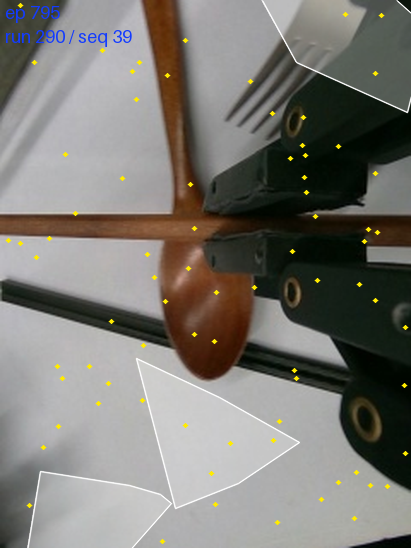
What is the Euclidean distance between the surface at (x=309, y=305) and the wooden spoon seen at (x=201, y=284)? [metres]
0.086 m

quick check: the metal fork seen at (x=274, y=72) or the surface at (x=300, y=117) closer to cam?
the surface at (x=300, y=117)

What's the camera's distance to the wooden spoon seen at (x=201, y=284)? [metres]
0.147 m

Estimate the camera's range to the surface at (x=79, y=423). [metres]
0.223 m

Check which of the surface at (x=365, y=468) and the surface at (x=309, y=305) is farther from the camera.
the surface at (x=365, y=468)

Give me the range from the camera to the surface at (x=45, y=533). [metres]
0.264 m

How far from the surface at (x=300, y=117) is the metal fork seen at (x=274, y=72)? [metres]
0.079 m

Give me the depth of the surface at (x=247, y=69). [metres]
0.135 m

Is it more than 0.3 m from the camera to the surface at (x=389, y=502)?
no

